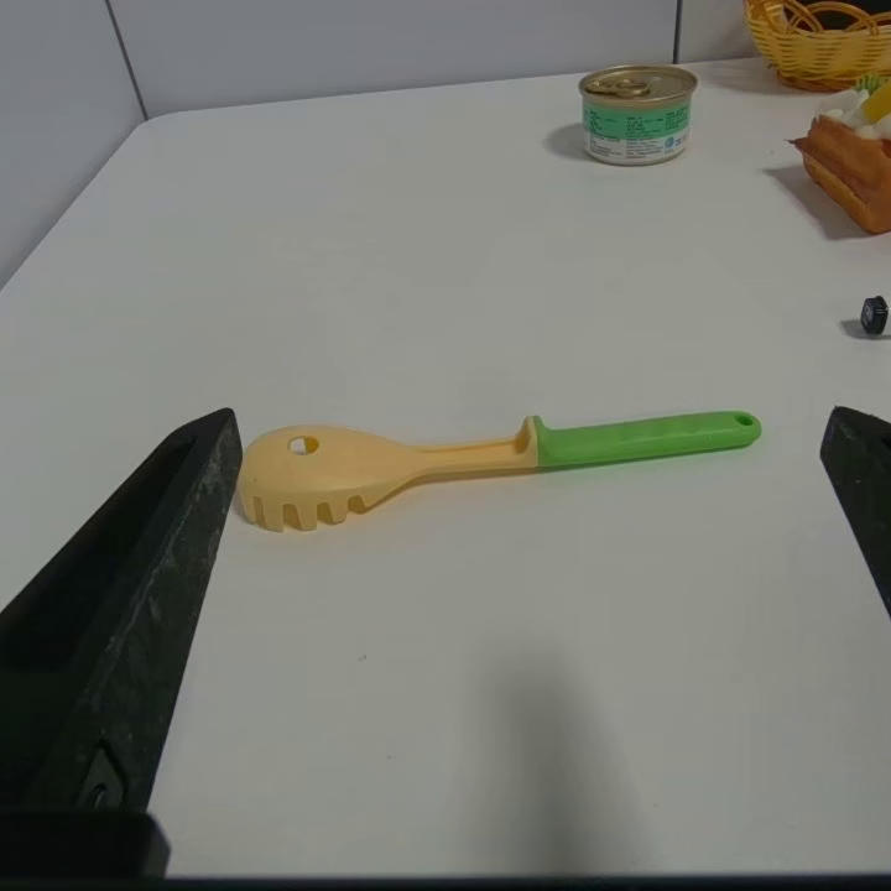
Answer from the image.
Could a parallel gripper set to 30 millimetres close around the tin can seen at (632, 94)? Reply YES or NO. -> NO
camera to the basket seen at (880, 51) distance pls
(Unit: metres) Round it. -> The basket seen at (880, 51) sits about 0.49 metres away.
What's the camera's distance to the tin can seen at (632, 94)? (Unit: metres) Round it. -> Depth: 0.46 metres.
